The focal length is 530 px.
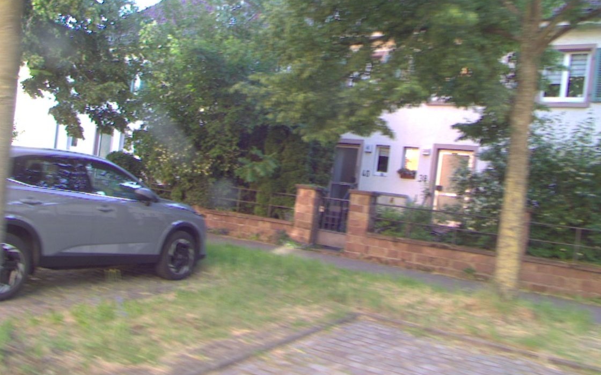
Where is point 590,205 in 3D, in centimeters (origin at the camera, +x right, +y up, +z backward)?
(587, -36, -1089)

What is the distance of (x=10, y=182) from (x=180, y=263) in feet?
13.6

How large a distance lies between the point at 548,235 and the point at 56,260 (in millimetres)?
9513

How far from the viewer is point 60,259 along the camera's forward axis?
5905 millimetres

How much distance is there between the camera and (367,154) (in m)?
16.7

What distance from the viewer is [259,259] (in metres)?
9.48

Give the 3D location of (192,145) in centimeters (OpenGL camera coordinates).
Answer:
(-290, 107, -1409)

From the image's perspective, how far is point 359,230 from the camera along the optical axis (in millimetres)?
12392

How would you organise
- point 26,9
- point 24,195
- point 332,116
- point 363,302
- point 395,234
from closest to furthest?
point 26,9
point 24,195
point 363,302
point 332,116
point 395,234

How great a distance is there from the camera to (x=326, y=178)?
46.3ft

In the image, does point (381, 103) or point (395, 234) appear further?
point (395, 234)

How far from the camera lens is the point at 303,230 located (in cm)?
1313

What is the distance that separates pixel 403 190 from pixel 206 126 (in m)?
6.18

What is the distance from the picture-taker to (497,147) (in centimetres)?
1254

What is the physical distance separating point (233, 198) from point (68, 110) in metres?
4.93

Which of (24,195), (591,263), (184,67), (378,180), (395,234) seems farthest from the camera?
(378,180)

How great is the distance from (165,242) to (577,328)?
5.62 metres

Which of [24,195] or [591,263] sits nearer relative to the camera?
[24,195]

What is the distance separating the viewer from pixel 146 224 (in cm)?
699

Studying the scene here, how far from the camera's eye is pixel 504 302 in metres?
7.25

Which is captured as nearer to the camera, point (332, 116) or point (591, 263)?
point (332, 116)

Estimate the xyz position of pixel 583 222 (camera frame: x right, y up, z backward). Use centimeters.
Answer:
(556, -67, -1059)

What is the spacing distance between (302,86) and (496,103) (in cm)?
290
